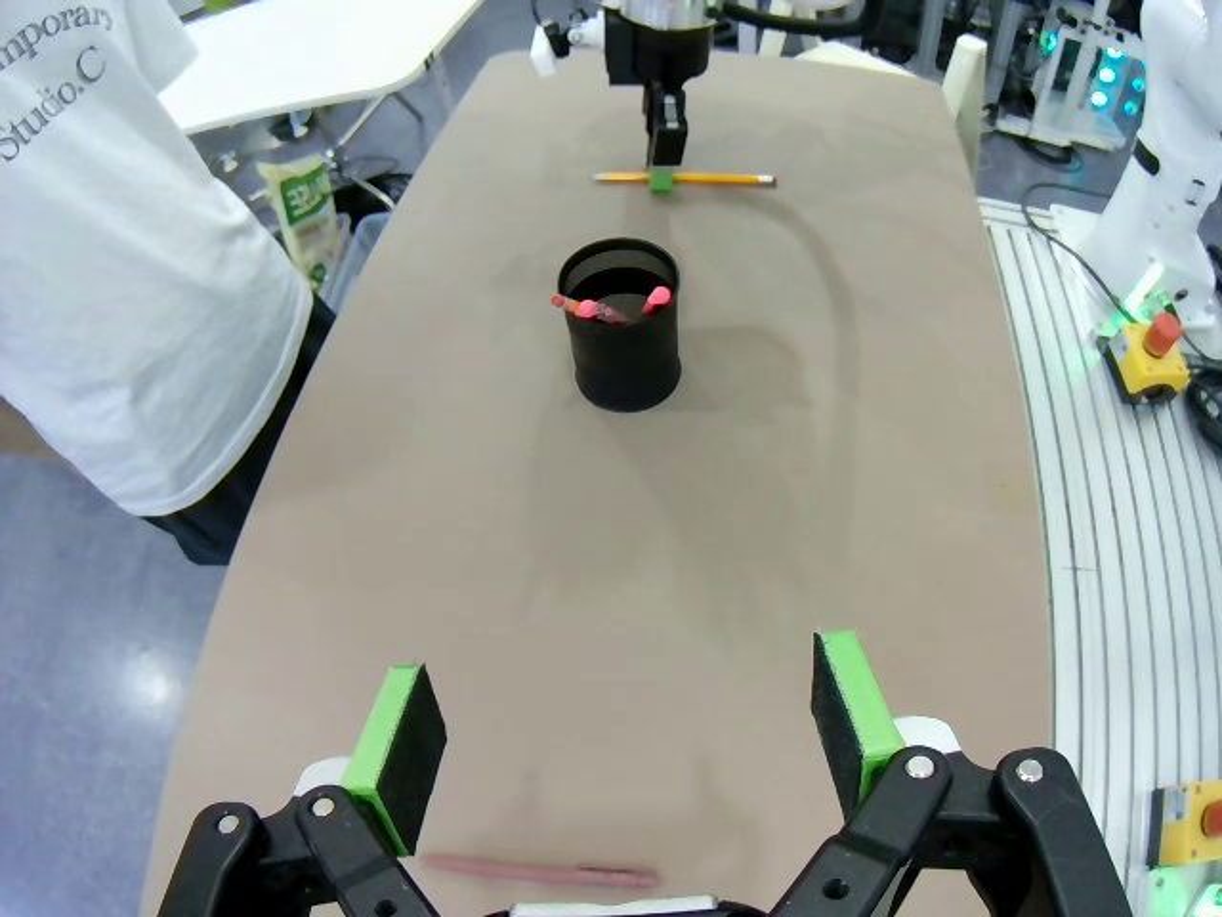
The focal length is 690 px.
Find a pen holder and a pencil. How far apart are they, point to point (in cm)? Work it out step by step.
Pen holder: at (625, 363), depth ~ 47.0 cm
Pencil: at (600, 176), depth ~ 65.8 cm
Gap across the image ~ 22.6 cm
Depth gap = 65.8 - 47.0 = 18.8 cm
Total distance = sqrt(gap across the image**2 + depth gap**2) = sqrt(22.6**2 + 18.8**2) = 29.4 cm
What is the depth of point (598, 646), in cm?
43.6
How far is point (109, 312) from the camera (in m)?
0.495
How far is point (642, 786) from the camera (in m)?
0.390
